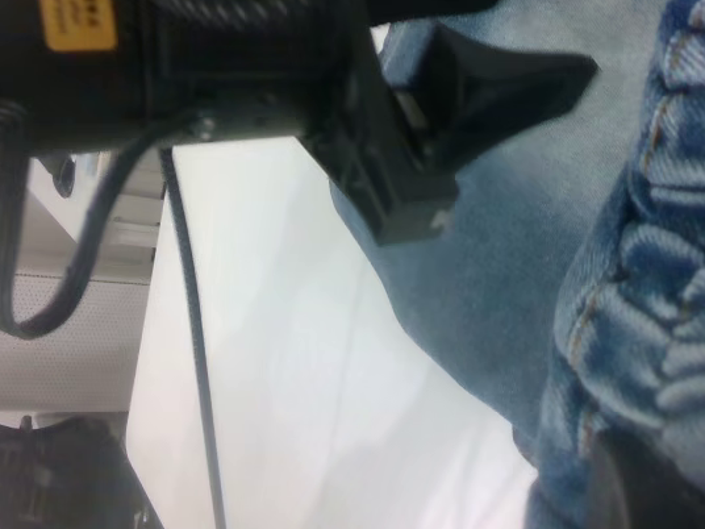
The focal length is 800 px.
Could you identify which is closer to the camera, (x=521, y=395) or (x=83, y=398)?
(x=521, y=395)

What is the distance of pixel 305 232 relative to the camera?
0.595m

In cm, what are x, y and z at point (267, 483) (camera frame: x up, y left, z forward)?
(-16.8, 6.5, 61.3)

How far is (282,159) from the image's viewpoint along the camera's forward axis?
2.095 ft

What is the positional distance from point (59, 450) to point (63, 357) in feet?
2.158

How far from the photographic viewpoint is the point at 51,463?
2.773 m

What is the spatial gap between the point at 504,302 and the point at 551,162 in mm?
65

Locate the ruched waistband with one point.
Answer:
[700,278]

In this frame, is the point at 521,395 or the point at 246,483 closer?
the point at 521,395

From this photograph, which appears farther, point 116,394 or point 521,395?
point 116,394

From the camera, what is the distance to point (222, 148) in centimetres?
74.9

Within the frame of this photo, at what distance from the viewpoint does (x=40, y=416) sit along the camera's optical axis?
3389 mm

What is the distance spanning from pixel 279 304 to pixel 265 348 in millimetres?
40

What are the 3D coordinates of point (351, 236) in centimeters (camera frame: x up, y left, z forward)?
(1.9, 0.0, 53.5)

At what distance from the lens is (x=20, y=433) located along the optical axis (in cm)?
293.9

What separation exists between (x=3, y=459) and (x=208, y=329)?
7.789 ft

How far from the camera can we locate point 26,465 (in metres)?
2.766

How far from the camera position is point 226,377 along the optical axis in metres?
0.699
